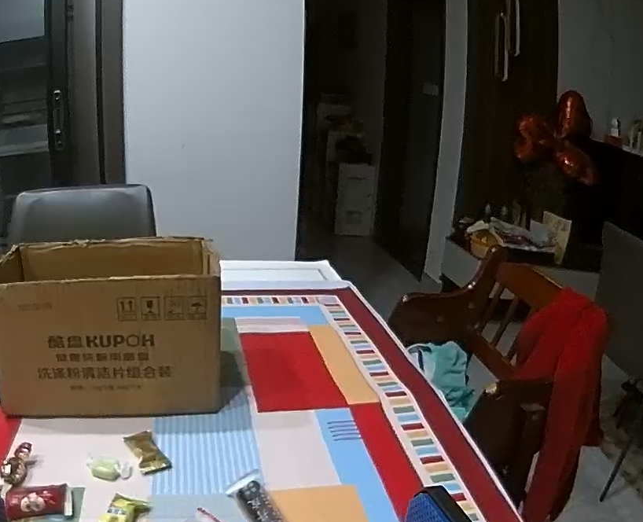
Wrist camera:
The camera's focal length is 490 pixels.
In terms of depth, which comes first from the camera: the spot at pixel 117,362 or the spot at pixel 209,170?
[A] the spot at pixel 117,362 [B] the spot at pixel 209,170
A
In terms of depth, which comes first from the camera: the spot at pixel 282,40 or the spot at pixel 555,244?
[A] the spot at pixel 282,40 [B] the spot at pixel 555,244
A
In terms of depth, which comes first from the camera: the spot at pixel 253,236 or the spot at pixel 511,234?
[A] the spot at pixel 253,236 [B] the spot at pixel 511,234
A
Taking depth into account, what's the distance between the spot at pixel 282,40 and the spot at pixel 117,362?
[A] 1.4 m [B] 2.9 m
A
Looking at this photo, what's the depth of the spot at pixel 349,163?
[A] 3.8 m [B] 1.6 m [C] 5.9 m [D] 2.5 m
A
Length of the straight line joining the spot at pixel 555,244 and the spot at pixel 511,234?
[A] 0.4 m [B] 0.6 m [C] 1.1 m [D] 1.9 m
A
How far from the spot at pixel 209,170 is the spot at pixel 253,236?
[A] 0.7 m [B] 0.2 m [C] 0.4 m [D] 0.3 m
D
